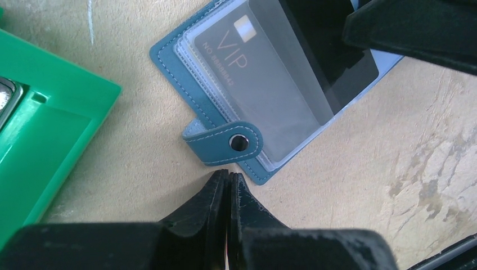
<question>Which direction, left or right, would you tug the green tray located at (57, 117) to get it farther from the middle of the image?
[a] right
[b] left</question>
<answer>[b] left</answer>
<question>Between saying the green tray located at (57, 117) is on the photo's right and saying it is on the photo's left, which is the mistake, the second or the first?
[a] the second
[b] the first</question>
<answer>[b] the first</answer>
